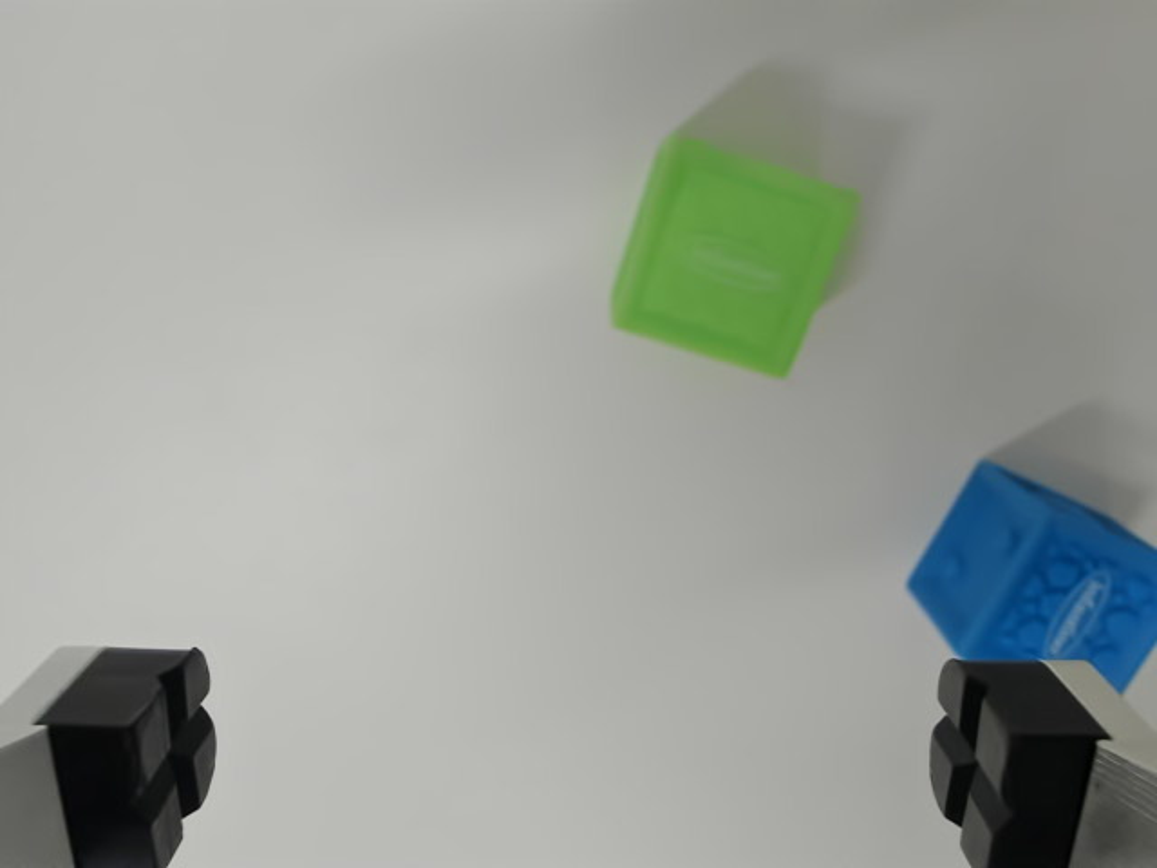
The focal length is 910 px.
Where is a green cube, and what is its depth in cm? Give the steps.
Position in the image: (736, 239)
Endpoints: (701, 352), (763, 162)
Apparent size = sqrt((763 - 701)^2 + (352 - 162)^2) = 200 px
Real size: about 5.4 cm
Depth = focal length * real size / apparent size = 910 * 5.4 / 200 = 24.6 cm
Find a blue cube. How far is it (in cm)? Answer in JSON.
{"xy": [1025, 574], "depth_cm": 28.1}
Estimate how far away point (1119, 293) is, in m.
0.306
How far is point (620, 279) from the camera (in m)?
0.292
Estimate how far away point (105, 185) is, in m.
0.305
